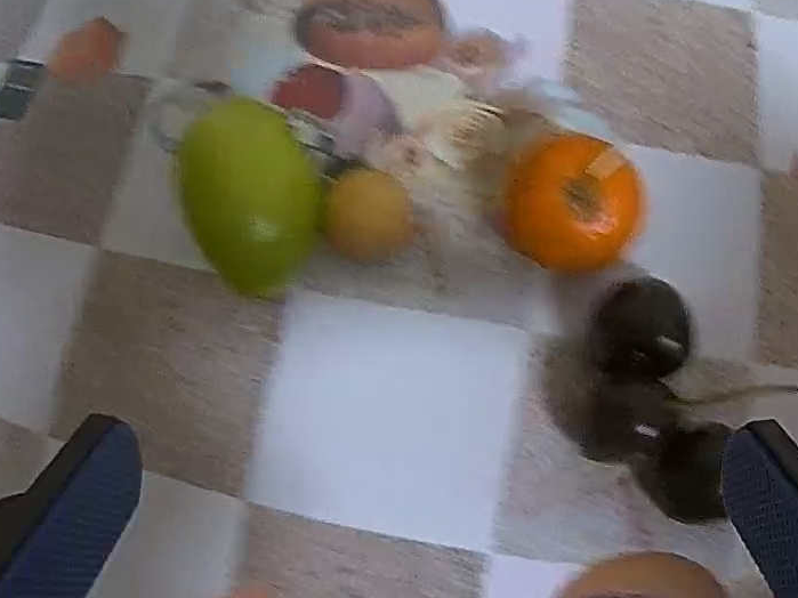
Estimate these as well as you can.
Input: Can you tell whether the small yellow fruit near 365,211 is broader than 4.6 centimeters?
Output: No.
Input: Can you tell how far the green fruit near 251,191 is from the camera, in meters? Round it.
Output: 0.17 meters.
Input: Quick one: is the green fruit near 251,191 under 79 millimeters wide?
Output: Yes.
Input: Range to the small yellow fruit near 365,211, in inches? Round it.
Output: 7 inches.
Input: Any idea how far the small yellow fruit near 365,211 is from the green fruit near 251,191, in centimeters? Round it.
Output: 3 centimeters.
